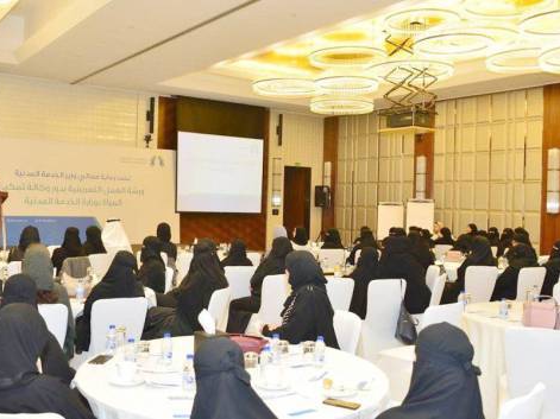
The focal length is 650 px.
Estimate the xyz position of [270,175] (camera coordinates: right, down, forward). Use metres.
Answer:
(-0.25, -0.90, 17.08)

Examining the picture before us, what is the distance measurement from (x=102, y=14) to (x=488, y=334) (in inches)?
247

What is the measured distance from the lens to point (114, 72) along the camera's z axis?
12.4 metres

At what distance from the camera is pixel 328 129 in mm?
18258

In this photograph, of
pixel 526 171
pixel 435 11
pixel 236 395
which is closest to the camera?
pixel 236 395

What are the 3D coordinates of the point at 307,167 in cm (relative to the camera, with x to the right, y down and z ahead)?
(75, -114, 1806)

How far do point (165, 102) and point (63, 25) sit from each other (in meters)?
5.53

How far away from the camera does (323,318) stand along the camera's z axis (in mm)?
4324

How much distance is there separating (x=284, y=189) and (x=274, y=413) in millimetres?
15471

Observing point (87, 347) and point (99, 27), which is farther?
point (99, 27)

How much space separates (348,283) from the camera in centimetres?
645

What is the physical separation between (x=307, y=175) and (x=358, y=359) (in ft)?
47.2

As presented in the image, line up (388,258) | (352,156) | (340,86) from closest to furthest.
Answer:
(388,258) < (340,86) < (352,156)

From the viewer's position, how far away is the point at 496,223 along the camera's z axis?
14.4m

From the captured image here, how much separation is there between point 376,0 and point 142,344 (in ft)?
18.1

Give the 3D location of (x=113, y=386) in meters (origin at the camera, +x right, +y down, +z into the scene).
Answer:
(-0.82, 0.87, 3.18)

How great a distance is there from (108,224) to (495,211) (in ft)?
28.0

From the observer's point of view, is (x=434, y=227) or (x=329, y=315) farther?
(x=434, y=227)

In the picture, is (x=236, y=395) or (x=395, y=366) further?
(x=395, y=366)

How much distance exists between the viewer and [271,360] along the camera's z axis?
3.48 metres

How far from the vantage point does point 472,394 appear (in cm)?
257

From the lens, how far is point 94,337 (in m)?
4.69

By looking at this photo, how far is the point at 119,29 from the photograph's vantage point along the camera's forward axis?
30.1ft
